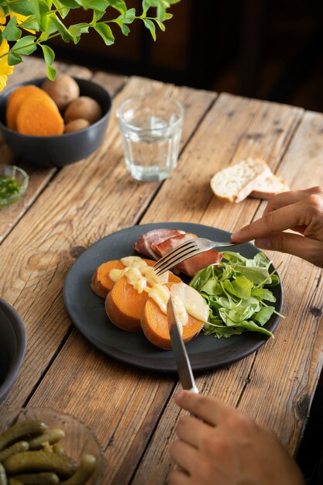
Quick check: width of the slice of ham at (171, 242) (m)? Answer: 0.050
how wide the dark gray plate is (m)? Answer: 0.251
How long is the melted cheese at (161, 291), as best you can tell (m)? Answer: 0.125
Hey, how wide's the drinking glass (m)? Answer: 0.089
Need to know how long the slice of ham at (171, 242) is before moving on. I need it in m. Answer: 0.108
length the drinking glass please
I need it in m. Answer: 0.130
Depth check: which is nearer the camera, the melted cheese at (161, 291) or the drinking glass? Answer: melted cheese
